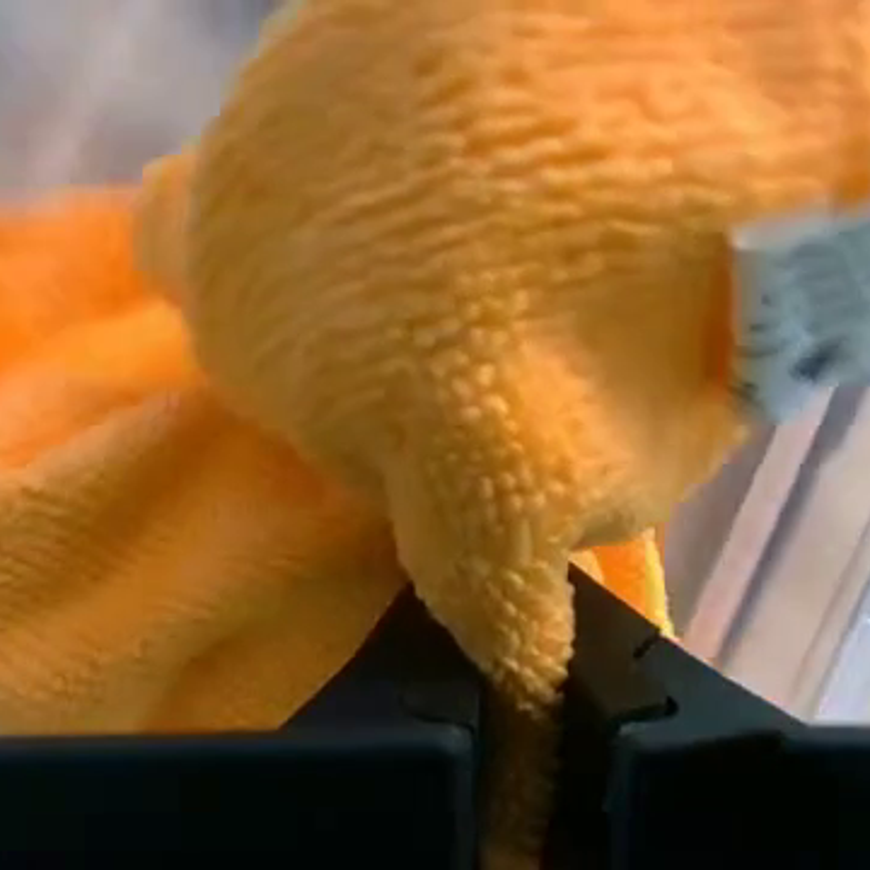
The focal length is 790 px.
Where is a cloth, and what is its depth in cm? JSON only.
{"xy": [486, 165], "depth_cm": 7.1}
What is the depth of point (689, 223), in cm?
7.4
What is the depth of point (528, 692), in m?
0.071
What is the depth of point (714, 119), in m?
0.074
